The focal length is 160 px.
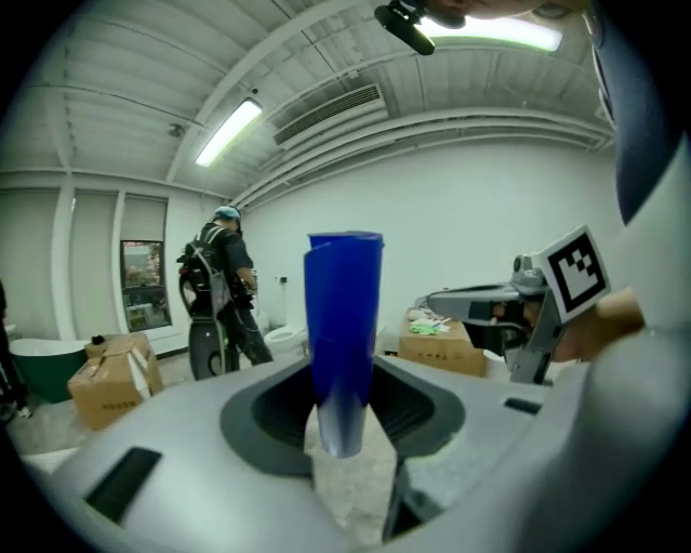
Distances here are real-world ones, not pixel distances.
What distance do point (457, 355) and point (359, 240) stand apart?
1.129 metres

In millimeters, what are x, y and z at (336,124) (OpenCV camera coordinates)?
(-87, -1563, 1310)

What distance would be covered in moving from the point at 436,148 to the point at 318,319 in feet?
7.451

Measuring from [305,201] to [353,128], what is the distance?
3.981 feet

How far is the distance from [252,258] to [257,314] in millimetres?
1161

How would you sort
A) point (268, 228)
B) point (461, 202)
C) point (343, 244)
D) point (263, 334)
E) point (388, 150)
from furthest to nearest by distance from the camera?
1. point (268, 228)
2. point (263, 334)
3. point (388, 150)
4. point (461, 202)
5. point (343, 244)

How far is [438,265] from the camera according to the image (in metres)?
1.557

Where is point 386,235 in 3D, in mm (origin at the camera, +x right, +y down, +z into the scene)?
(464, -464, 1775)

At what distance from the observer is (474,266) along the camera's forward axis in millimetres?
1399

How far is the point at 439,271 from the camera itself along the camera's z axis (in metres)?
1.555

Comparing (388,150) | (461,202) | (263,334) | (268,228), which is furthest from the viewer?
(268,228)

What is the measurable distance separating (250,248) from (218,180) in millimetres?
1373

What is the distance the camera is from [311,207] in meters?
2.193

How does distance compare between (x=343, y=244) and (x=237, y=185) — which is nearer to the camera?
(x=343, y=244)

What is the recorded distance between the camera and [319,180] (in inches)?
83.31

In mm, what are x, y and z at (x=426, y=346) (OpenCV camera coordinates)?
(505, 440, 914)

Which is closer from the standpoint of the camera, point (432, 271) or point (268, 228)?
point (432, 271)

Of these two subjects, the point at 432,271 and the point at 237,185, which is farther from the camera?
the point at 237,185

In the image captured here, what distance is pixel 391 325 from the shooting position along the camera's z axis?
180.1 cm

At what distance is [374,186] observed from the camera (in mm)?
1787

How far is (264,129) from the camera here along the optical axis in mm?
1364

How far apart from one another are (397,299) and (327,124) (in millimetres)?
2003

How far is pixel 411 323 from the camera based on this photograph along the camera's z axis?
4.029ft
